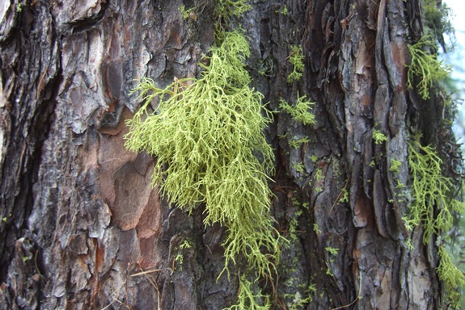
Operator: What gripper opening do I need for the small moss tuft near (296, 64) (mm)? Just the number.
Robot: 10
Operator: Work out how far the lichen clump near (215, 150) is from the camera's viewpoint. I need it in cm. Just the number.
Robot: 27.4
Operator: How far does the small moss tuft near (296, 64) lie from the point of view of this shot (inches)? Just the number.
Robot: 12.0
